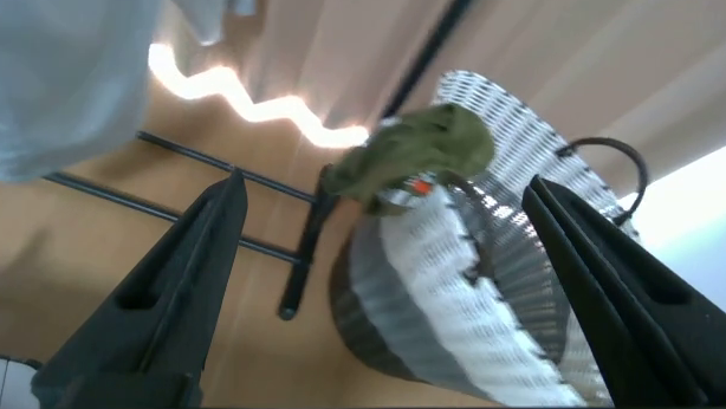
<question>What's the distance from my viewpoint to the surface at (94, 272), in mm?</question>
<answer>643</answer>
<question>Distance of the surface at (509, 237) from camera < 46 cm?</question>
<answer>no</answer>
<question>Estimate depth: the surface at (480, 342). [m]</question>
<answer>0.468</answer>
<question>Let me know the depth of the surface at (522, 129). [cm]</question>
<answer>66.9</answer>
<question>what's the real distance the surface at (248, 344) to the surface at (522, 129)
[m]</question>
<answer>0.628</answer>
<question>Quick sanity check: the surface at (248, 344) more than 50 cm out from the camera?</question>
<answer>yes</answer>
